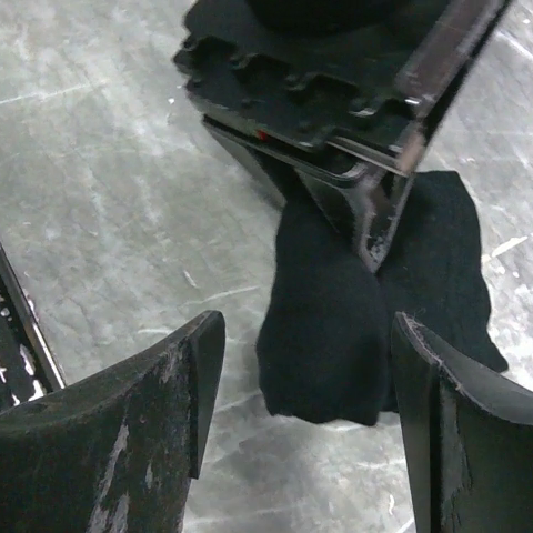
Measure how far the black cloth at (323, 349) is from the gripper's fingertips.
That's about 3.2 cm.
